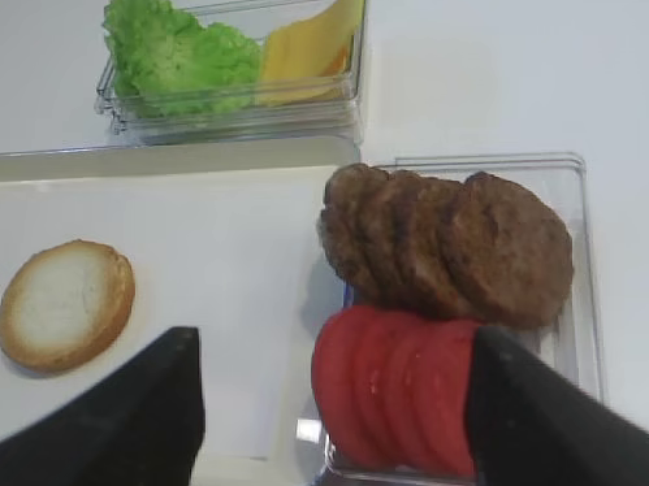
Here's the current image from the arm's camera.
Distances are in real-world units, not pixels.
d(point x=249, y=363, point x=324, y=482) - 8.9 centimeters.
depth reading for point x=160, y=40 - 51.7 centimeters.
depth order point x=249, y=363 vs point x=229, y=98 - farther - Point x=229, y=98.
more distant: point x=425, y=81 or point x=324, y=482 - Point x=425, y=81.
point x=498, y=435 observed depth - 10.2 centimeters.
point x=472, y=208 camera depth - 35.8 centimeters.
